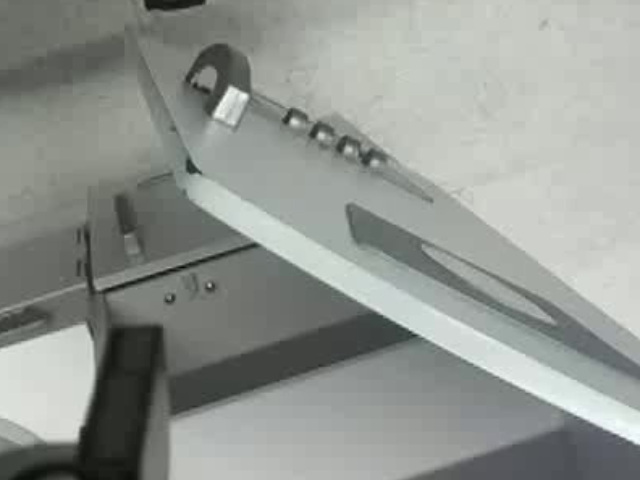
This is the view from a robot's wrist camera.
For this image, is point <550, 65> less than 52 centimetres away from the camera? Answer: No
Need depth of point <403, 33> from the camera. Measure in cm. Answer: 120.7
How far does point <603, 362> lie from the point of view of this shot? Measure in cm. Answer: 41.4
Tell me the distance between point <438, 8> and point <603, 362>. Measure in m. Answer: 0.840
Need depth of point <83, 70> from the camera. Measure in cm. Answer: 114.7
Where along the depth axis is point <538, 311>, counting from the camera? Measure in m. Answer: 0.469
